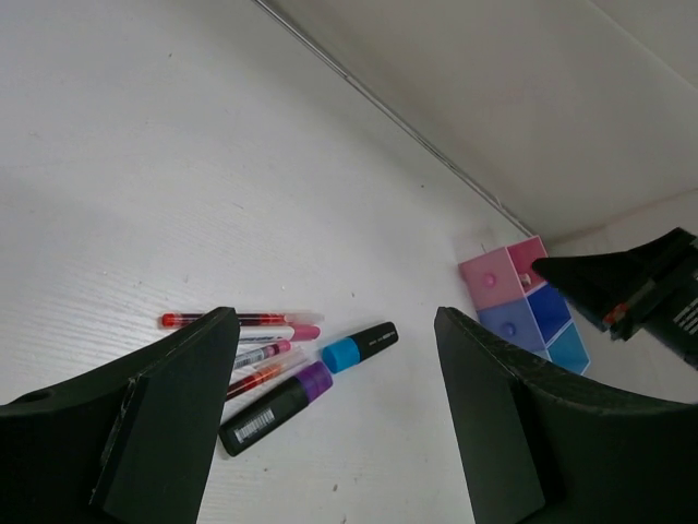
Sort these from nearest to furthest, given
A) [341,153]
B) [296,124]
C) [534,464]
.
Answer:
[534,464] < [296,124] < [341,153]

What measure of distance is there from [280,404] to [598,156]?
69.8cm

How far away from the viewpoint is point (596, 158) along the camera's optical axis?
2.424 ft

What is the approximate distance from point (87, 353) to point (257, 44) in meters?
0.37

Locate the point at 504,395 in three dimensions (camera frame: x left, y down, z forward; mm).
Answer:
(-30, 25, 83)

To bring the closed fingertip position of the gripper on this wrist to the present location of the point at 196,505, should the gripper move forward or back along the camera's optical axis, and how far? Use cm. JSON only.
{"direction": "back", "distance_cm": 3.9}

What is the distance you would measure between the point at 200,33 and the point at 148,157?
0.545 ft

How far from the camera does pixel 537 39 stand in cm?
55.5

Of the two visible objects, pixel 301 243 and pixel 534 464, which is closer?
pixel 534 464

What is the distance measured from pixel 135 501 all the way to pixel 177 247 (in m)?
0.26

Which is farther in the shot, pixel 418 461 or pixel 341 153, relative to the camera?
pixel 341 153

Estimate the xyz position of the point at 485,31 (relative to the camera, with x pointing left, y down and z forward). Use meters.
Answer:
(-0.174, -0.308, 0.550)

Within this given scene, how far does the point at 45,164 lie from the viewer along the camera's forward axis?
27.3 cm

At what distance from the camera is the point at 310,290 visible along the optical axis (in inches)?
15.83

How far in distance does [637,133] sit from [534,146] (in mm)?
155

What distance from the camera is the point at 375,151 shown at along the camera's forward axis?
0.57m

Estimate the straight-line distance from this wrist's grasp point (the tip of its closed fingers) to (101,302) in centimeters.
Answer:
19.6

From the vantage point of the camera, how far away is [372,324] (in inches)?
17.70

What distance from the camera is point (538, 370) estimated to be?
8.6 cm

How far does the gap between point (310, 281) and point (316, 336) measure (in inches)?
2.17

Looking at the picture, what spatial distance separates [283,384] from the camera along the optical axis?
0.34m

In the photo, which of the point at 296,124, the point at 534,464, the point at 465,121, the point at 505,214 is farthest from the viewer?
the point at 505,214

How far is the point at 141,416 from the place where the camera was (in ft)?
0.27

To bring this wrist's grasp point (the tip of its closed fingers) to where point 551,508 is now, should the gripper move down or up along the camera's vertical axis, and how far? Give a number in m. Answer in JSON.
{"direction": "down", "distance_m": 0.023}

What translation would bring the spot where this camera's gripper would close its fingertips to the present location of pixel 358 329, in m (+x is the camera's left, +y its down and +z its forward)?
(-0.012, 0.045, 0.282)

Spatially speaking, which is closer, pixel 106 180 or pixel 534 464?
pixel 534 464

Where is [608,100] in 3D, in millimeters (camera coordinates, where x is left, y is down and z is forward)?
(-383, -250, 631)
